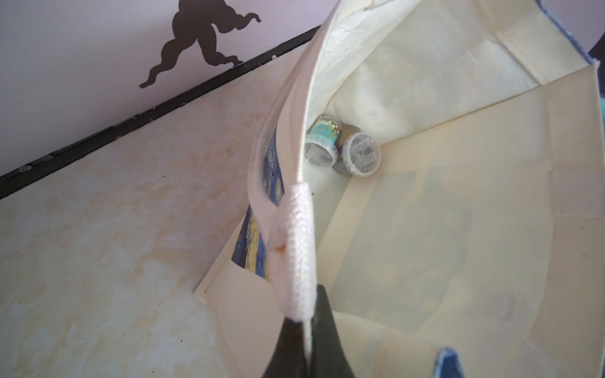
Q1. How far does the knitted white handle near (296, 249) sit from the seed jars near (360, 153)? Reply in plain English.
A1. Going straight from the seed jars near (360, 153) to the knitted white handle near (296, 249) covers 30.3 centimeters.

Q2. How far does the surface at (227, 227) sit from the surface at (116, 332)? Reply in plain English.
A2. Going straight from the surface at (116, 332) to the surface at (227, 227) covers 17.2 centimeters.

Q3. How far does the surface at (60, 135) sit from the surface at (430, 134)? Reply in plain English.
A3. Going straight from the surface at (430, 134) to the surface at (60, 135) covers 54.9 centimeters.

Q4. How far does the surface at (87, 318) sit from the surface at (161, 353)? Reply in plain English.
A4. Going straight from the surface at (161, 353) to the surface at (87, 318) covers 9.9 centimeters.

